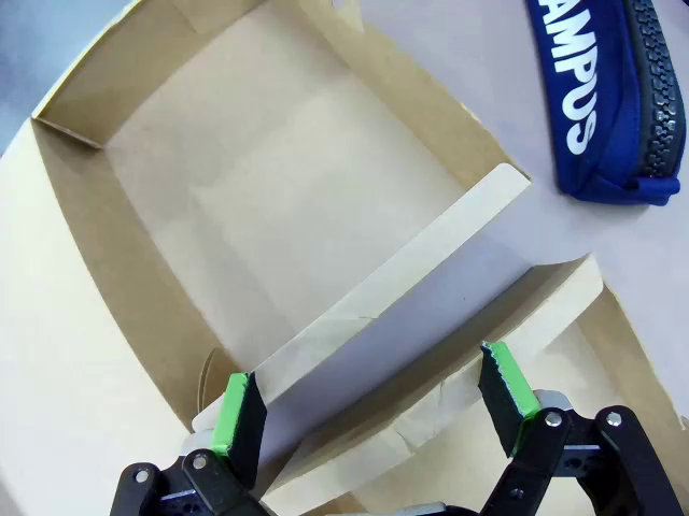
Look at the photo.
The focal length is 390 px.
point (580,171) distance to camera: 20.4 cm.
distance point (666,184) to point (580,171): 5.9 cm.
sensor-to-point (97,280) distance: 17.1 cm.
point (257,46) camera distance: 25.3 cm.
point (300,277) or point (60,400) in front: Point (60,400).
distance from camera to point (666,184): 15.4 cm.
